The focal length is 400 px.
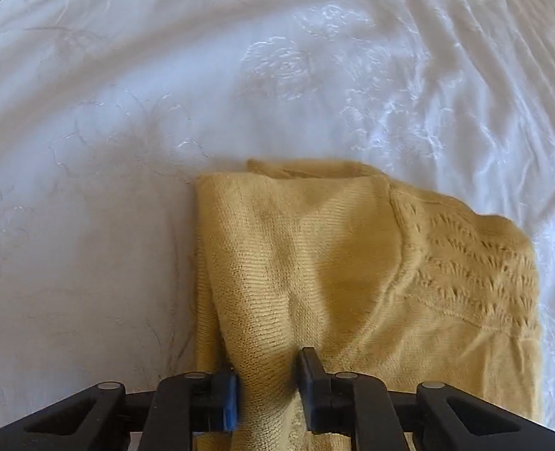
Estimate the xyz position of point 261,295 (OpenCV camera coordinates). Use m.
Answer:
(-0.005, 0.024, 0.137)

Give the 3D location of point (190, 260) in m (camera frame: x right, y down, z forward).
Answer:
(-0.036, 0.014, 0.163)

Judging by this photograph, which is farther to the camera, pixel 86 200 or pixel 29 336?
pixel 86 200

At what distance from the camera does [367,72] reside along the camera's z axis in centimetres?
26.7

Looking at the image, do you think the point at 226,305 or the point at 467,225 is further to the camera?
the point at 467,225

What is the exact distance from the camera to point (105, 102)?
17.5cm

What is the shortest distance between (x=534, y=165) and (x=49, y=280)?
0.40m

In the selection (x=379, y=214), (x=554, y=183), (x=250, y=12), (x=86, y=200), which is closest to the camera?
(x=86, y=200)

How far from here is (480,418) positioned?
0.07 meters

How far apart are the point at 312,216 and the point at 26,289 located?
0.12m

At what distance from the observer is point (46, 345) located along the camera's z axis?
0.13 m

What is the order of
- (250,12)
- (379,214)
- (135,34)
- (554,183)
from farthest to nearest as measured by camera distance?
(554,183) → (250,12) → (135,34) → (379,214)

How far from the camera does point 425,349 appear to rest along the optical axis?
0.17 meters

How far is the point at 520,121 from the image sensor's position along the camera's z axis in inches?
13.53

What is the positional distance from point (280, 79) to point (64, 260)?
0.514 feet

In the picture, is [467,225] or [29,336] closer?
[29,336]

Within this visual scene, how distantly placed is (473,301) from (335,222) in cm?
8.7

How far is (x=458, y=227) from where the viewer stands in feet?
0.65

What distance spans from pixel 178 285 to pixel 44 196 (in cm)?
7.1

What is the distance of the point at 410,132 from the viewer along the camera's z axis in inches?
10.12

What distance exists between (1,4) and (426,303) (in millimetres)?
302

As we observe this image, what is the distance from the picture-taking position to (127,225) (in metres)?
0.16

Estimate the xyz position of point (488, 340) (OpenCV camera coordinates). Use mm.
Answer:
(111, 57, 179)
